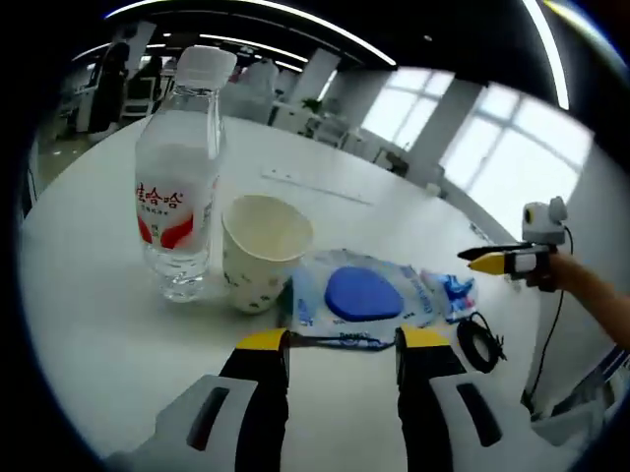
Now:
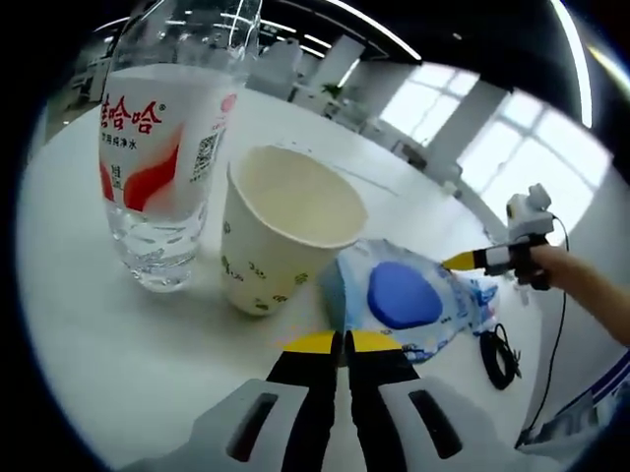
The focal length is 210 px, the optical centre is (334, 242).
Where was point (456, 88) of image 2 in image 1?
[432, 89]
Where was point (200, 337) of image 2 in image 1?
[212, 331]
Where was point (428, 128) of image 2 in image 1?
[409, 132]
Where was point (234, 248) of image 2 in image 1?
[231, 267]
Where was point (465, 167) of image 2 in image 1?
[447, 167]
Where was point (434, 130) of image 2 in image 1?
[415, 133]
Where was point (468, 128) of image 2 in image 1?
[447, 127]
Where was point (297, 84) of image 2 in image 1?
[277, 102]
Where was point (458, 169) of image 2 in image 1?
[440, 170]
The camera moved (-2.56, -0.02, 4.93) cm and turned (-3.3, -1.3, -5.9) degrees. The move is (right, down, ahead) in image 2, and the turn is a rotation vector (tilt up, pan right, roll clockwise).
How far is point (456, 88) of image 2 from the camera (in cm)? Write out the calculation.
Same point in image 1: (432, 89)
Lens distortion: too large to triangulate
Estimated depth ≈ 221.7 cm
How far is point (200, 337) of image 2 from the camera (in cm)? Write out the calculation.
Same point in image 1: (212, 331)
Lens distortion: too large to triangulate
Estimated depth ≈ 8.7 cm
